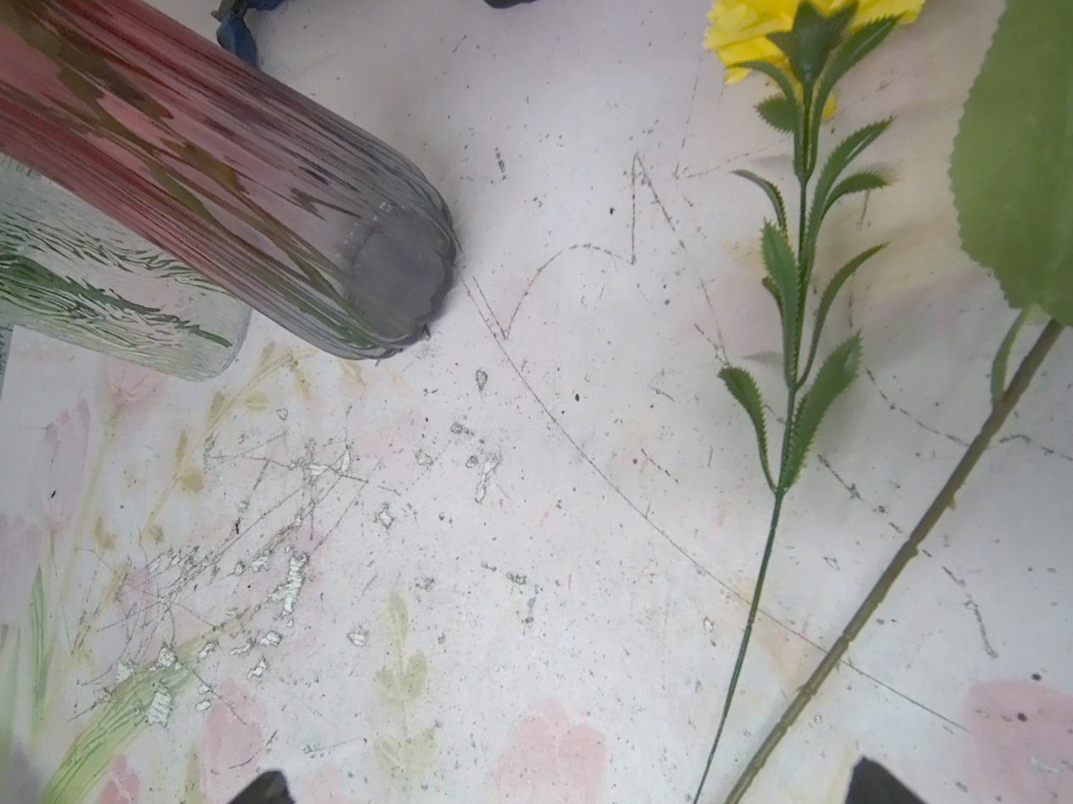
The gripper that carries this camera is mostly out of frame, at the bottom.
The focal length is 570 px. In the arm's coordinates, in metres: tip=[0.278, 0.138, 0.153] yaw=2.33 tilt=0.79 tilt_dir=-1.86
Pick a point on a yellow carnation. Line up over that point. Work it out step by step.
Yellow carnation: at (753, 9)
Where the gripper would land: (730, 689)
Offset right in the image: about 0.030 m
Offset up in the image: about 0.219 m
Image right, in the arm's axes = (cos(yaw), sin(yaw)) = (cos(2.33), sin(2.33)) = (-0.688, 0.725)
Image up, in the arm's axes = (-sin(yaw), cos(yaw)) = (-0.725, -0.688)
Move = offset right * image right + offset up * image up = 0.030 * (-0.688, 0.725) + 0.219 * (-0.725, -0.688) = (-0.179, -0.129) m
New position = tip + move = (0.278, 0.138) + (-0.179, -0.129) = (0.099, 0.009) m
Distance to move = sqrt((-0.179)^2 + (-0.129)^2) = 0.221 m
Lined up before moving (within 0.02 m)? 0.221 >= 0.02, so no
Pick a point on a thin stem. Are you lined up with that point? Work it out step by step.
Thin stem: at (799, 710)
Where the gripper would land: (730, 689)
Offset right in the image: about 0.026 m
Offset up in the image: about -0.004 m
Image right, in the arm's axes = (cos(yaw), sin(yaw)) = (cos(2.33), sin(2.33)) = (-0.688, 0.725)
Image up, in the arm's axes = (-sin(yaw), cos(yaw)) = (-0.725, -0.688)
Move = offset right * image right + offset up * image up = 0.026 * (-0.688, 0.725) + (-0.004) * (-0.725, -0.688) = (-0.015, 0.022) m
New position = tip + move = (0.278, 0.138) + (-0.015, 0.022) = (0.263, 0.160) m
Distance to move = sqrt((-0.015)^2 + 0.022^2) = 0.027 m
Lined up (within 0.02 m)? 0.027 >= 0.02, so no
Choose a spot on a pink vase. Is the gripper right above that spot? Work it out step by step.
Pink vase: at (40, 66)
Where the gripper would land: (730, 689)
Offset right in the image: about -0.155 m
Offset up in the image: about 0.172 m
Image right, in the arm's axes = (cos(yaw), sin(yaw)) = (cos(2.33), sin(2.33)) = (-0.688, 0.725)
Image up, in the arm's axes = (-sin(yaw), cos(yaw)) = (-0.725, -0.688)
Move = offset right * image right + offset up * image up = -0.155 * (-0.688, 0.725) + 0.172 * (-0.725, -0.688) = (-0.018, -0.231) m
New position = tip + move = (0.278, 0.138) + (-0.018, -0.231) = (0.260, -0.093) m
Distance to move = sqrt((-0.018)^2 + (-0.231)^2) = 0.232 m
Lined up (within 0.02 m)? 0.232 >= 0.02, so no
